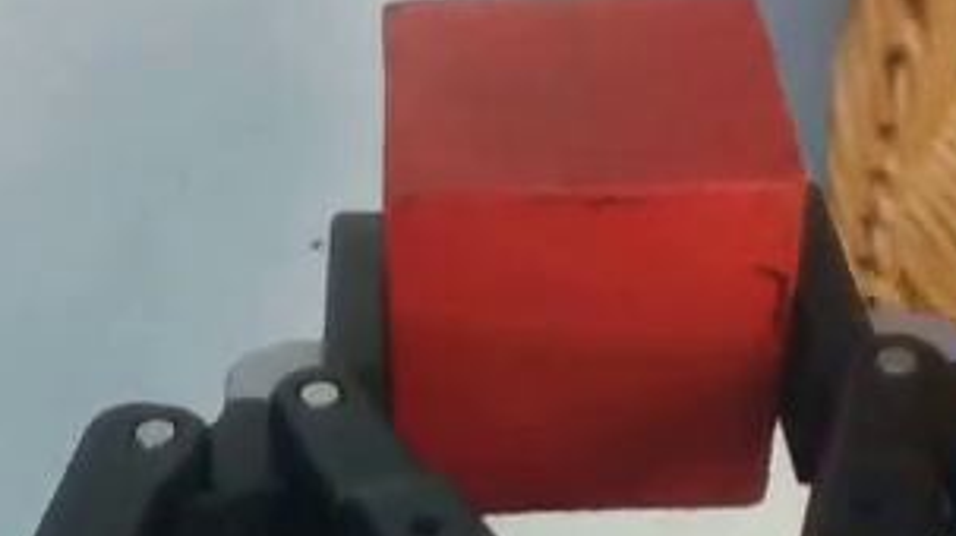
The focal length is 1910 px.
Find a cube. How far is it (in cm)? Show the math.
Location: (591, 244)
Opposite edges: (383, 250), (802, 250)
Apparent size = 802 − 383 = 419 px
Real size ≈ 4.1 cm
Depth = focal length × real size / apparent size = 1910 × 4.1 / 419 = 18.7 cm
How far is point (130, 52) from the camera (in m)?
0.383
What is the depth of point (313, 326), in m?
0.422
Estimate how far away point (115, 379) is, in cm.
43.4
